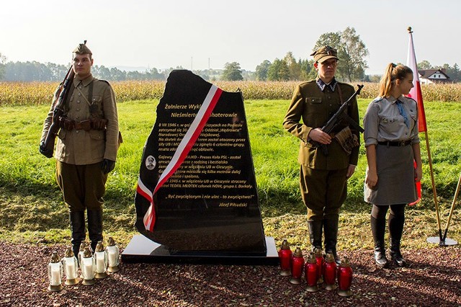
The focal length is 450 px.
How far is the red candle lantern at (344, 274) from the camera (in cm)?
371.1
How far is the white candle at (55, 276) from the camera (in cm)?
383.0
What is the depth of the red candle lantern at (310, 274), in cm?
379.7
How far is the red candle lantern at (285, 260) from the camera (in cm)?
409.8
